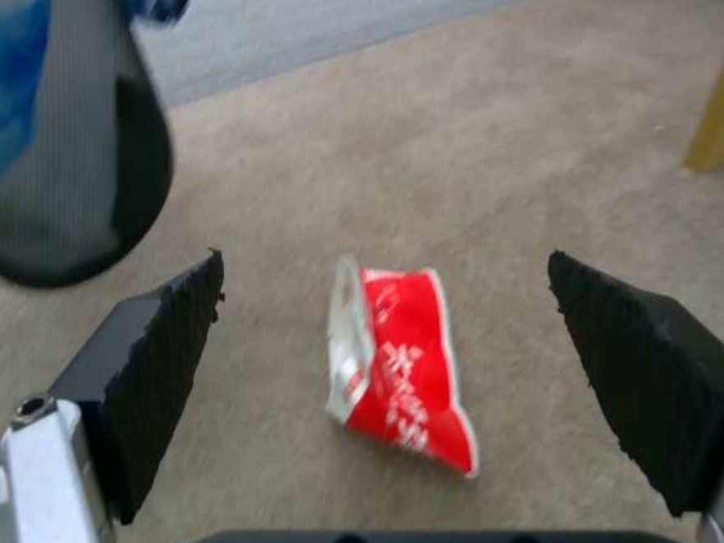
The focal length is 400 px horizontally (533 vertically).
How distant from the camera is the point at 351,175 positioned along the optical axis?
480 millimetres

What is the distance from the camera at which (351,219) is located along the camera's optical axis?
426mm

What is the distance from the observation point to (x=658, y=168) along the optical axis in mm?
448

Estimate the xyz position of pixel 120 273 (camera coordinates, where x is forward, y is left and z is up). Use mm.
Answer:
(408, 249, -2)

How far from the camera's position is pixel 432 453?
0.857 feet

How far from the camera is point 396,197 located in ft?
1.465

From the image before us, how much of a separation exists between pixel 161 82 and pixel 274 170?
382 mm

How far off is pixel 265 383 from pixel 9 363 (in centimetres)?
23.5

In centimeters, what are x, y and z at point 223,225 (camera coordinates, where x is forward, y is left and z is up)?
(44.2, 15.4, 3.8)

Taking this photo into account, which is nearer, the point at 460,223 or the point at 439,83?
the point at 460,223

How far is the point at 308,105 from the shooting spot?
0.613 metres

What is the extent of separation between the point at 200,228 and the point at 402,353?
26.1 cm

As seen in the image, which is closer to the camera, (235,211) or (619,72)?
(235,211)

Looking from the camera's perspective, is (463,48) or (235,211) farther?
(463,48)

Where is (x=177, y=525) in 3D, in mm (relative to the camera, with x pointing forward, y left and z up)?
(244, 114, -118)

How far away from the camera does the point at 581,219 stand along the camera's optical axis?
400mm

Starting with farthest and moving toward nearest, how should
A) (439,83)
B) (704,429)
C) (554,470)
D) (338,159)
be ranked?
(439,83), (338,159), (554,470), (704,429)

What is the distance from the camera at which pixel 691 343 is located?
80 mm

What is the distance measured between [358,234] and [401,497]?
0.688ft

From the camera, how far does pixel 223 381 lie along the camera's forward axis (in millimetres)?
308

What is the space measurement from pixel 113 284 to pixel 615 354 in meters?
0.436

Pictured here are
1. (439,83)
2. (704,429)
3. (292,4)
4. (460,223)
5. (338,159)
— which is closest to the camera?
(704,429)

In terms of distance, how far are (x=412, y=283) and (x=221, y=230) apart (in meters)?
0.219
